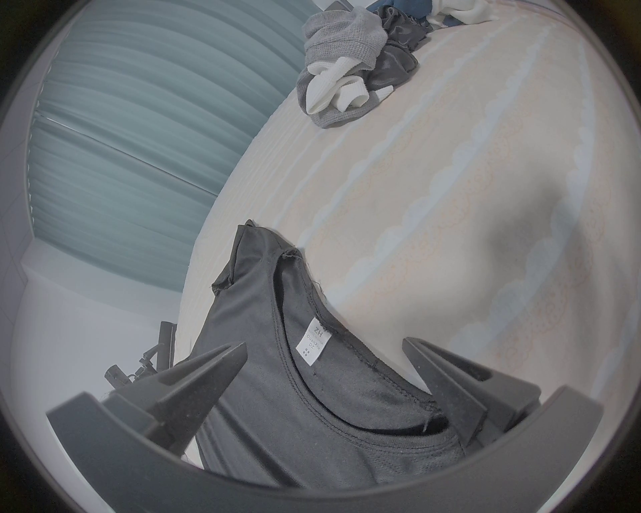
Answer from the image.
the spot at pixel column 165, row 318 distance from lens:
170 centimetres
the spot at pixel column 272, row 336 depth (from camera):
16 centimetres
farther item, the spot at pixel column 296, row 116 vs the spot at pixel column 403, row 316:
the spot at pixel column 296, row 116
front-most of the spot at pixel column 429, row 387, the spot at pixel column 337, row 335:
the spot at pixel column 429, row 387
